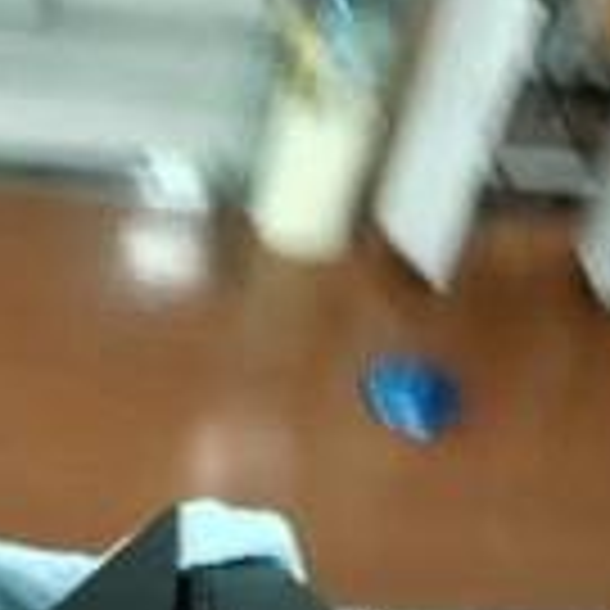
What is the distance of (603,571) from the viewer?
95.4 centimetres

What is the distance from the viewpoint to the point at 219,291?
1195 mm

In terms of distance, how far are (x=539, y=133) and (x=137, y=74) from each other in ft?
1.922

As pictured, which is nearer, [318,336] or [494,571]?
[494,571]

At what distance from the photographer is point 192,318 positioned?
1138 mm

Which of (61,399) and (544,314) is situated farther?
(544,314)

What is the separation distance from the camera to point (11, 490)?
2.810 ft

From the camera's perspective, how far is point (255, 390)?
1.055 metres

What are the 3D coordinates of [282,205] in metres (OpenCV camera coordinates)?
(-0.030, -0.131, 1.375)

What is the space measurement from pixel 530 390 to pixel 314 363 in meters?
0.244

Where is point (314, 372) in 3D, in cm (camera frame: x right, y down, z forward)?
(0.9, 7.2, 110.7)

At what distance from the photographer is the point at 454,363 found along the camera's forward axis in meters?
1.182

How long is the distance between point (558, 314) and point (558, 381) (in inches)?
5.87

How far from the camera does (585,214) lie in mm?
1571

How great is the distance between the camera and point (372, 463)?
100.5 cm

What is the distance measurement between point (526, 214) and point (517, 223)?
1.34 inches

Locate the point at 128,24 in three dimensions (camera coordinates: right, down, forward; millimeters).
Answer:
(-242, -387, 1421)

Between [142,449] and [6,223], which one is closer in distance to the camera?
[142,449]

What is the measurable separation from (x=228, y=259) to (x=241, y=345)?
0.179 meters

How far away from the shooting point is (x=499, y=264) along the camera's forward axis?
4.588 ft

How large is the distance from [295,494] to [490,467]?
21.5 centimetres
